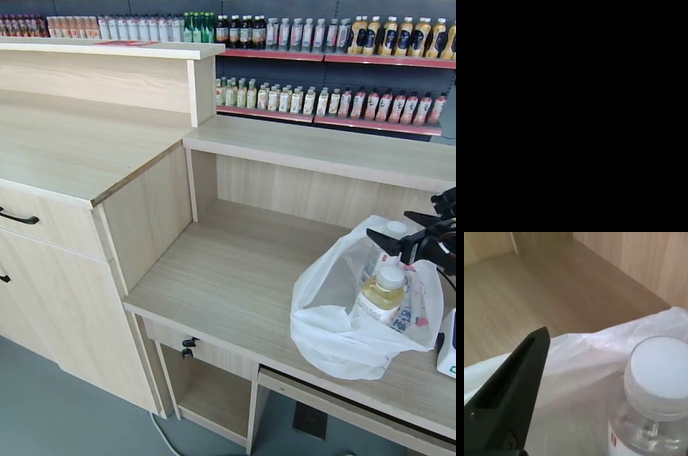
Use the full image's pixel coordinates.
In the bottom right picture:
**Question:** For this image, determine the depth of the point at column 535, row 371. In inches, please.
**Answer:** Roughly 4.2 in from the viewpoint.

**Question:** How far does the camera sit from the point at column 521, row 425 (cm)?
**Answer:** 9.1 cm or so.

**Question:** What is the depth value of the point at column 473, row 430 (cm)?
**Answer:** That's 7.4 cm.

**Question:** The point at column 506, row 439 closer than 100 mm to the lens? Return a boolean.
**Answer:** True

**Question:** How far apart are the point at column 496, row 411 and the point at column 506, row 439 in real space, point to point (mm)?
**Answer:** Around 9 mm.

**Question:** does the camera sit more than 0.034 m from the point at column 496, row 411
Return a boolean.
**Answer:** True

